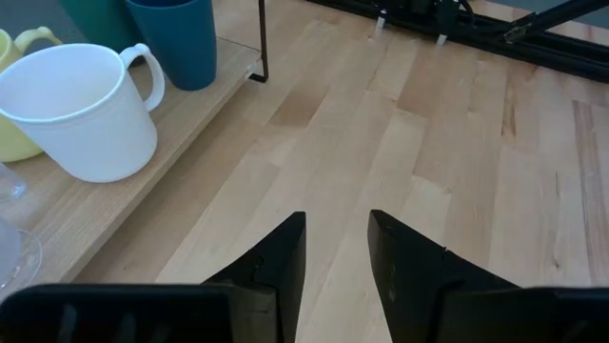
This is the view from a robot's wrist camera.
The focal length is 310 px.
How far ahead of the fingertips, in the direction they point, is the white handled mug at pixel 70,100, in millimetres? 166 millimetres
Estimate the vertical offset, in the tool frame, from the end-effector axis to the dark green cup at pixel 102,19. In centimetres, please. up 9.7 centimetres
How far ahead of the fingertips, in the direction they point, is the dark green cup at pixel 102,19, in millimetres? 236 millimetres
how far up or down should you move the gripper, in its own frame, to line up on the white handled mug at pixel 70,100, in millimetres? up 27 millimetres
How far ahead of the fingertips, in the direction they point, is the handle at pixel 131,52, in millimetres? 181 millimetres
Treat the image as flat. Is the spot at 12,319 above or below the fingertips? below
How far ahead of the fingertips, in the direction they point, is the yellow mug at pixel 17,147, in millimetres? 164 millimetres
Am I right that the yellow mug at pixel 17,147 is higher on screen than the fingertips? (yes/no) yes
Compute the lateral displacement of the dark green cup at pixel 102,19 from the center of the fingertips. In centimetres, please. left 21.2 centimetres
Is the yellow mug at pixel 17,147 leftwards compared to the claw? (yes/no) yes
